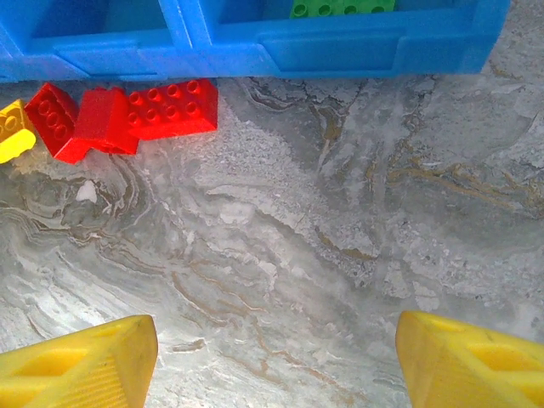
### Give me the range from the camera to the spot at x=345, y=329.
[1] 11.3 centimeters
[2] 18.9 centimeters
[2]

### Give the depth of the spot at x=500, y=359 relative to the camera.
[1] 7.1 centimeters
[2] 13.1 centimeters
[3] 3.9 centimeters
[1]

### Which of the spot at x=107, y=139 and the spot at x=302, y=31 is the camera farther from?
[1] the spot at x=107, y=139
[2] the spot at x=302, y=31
[1]

